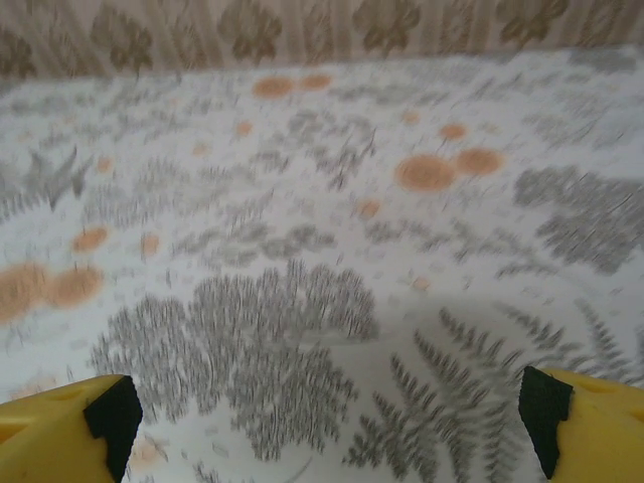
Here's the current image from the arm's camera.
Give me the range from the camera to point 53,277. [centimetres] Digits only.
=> 24.7
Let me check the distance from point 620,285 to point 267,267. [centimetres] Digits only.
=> 19.7
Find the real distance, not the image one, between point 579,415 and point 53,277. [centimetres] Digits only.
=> 28.1
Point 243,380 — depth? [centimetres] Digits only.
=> 19.5
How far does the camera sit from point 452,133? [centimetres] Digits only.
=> 30.6
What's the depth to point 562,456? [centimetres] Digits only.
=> 7.9
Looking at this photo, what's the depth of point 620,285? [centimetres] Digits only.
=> 21.0
